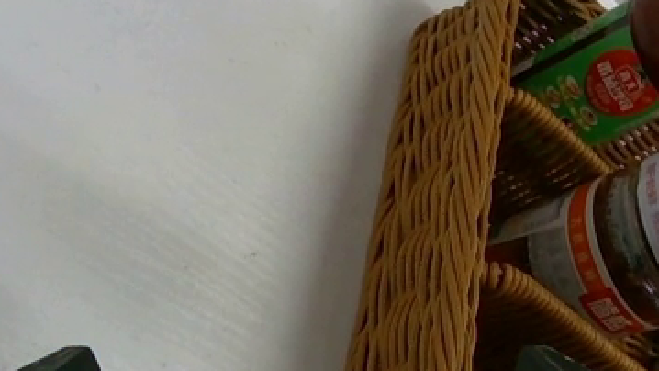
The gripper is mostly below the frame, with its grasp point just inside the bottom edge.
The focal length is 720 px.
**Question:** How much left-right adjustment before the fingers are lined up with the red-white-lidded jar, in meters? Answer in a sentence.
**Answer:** The sideways correction needed to align the end effector with the red-white-lidded jar is 0.112 metres right.

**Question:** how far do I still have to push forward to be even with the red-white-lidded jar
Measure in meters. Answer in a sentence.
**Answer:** Ignoring sideways offset, the red-white-lidded jar is ahead of the fingertips along the gripper's pointing direction by 0.080 metres.

